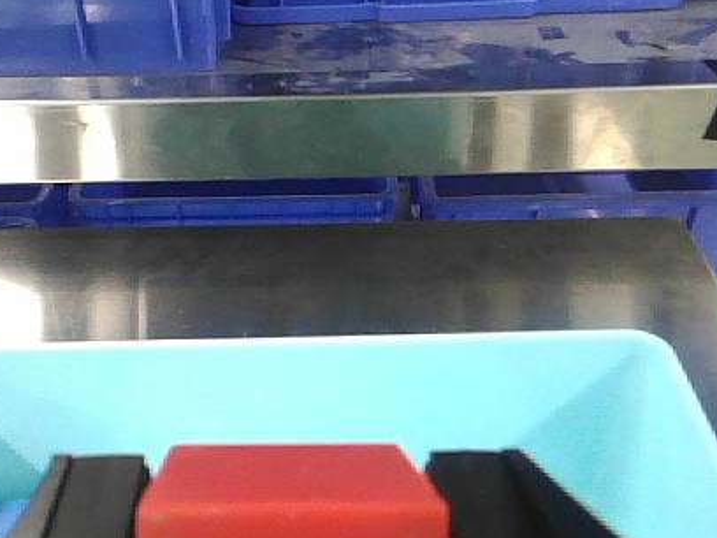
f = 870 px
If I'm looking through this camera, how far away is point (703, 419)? 0.33 meters
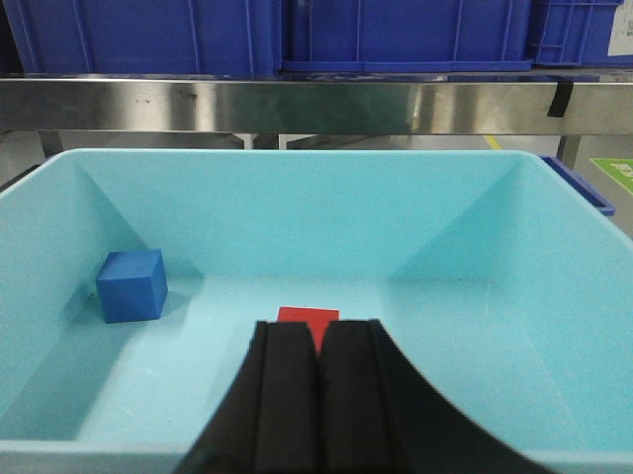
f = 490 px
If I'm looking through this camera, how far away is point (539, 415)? 0.26 meters
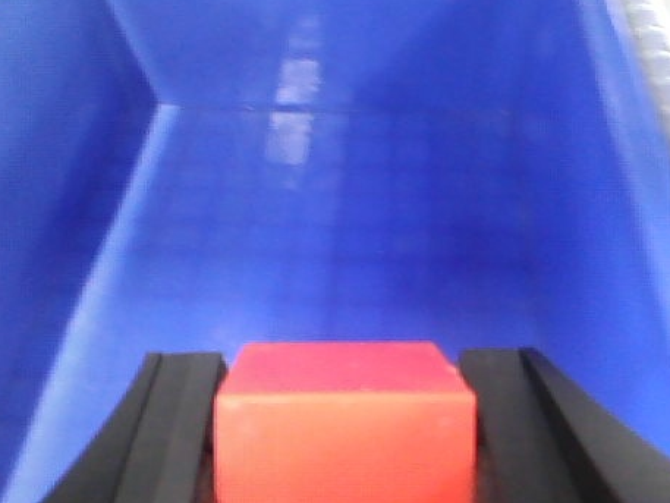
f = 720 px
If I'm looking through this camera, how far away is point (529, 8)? 0.49 meters
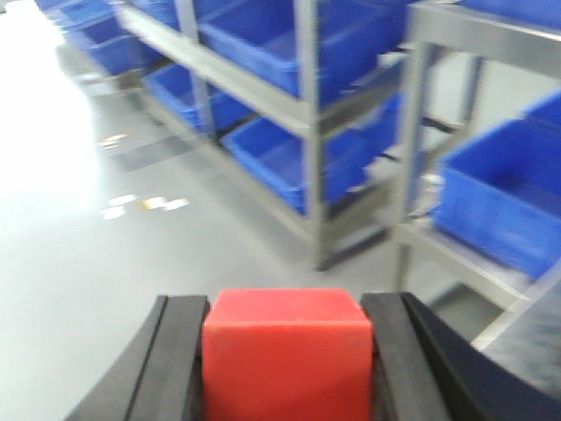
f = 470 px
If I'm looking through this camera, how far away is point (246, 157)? 1.57 meters
